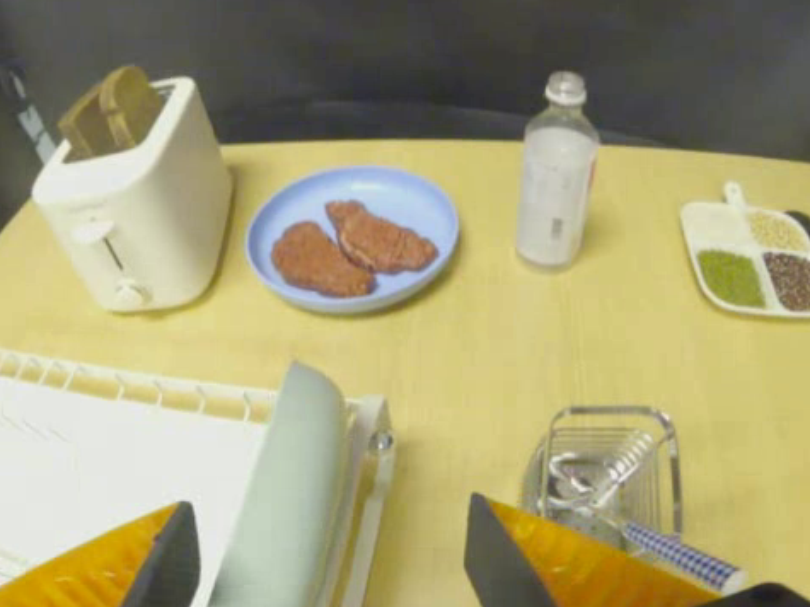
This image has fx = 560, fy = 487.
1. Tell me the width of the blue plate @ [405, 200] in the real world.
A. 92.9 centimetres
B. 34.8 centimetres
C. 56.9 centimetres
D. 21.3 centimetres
D
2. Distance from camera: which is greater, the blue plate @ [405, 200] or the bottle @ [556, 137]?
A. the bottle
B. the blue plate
B
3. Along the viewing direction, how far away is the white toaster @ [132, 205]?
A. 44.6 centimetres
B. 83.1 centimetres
A
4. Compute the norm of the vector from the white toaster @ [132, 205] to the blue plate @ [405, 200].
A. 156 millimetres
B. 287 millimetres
B
